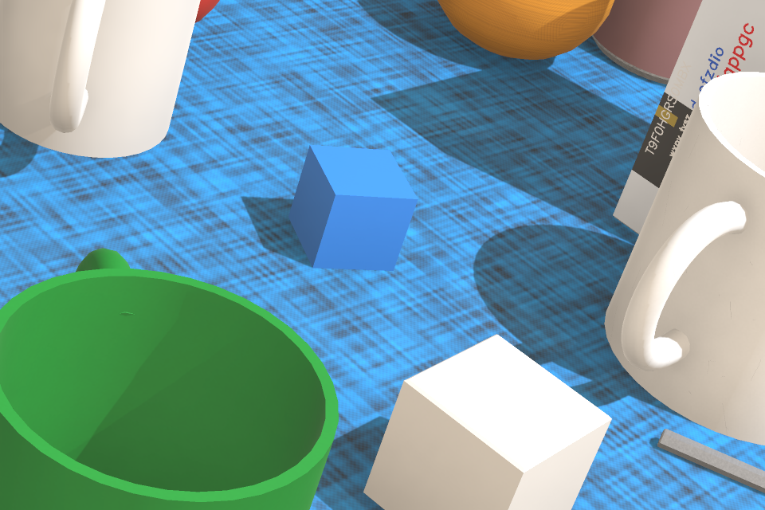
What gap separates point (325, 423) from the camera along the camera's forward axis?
39.2cm

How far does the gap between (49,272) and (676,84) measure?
0.24m

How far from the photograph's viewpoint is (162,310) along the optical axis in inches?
16.74

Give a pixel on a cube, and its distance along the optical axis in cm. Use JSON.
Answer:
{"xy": [486, 437], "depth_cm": 46.4}

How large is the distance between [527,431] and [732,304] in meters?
0.11

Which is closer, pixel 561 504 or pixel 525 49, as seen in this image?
pixel 561 504

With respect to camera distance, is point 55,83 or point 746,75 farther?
point 746,75

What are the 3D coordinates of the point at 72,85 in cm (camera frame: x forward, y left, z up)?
(54.6, 9.6, 5.2)

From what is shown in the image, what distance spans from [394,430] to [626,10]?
34.5cm

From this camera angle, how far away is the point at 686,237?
52.2 centimetres

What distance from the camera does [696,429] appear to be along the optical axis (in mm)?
570

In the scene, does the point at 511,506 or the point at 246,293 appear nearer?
the point at 511,506

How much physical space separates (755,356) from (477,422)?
0.13 meters

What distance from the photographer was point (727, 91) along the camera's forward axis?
0.59 m

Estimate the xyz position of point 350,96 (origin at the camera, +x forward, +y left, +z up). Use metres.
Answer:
(0.692, 0.013, 0.062)

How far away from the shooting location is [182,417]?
44.2cm

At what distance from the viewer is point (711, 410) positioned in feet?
1.87

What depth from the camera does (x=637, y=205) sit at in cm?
66.2
